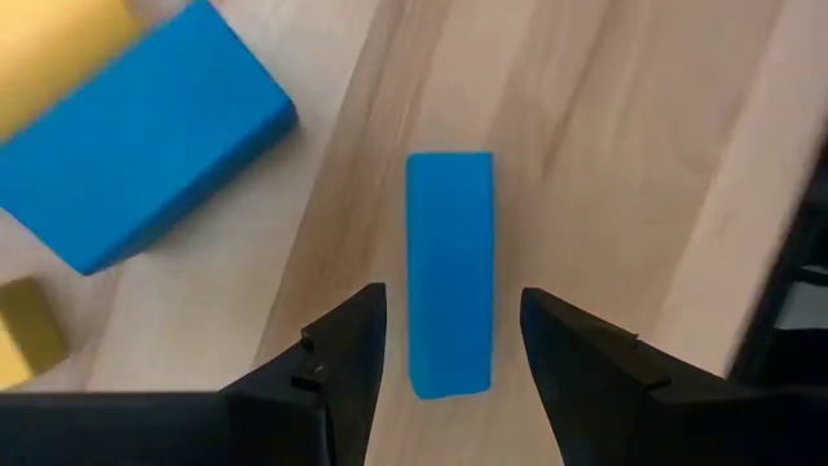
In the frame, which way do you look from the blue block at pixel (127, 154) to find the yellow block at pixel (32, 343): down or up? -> down
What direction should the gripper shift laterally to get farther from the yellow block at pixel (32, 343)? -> right
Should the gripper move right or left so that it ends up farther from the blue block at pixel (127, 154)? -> right
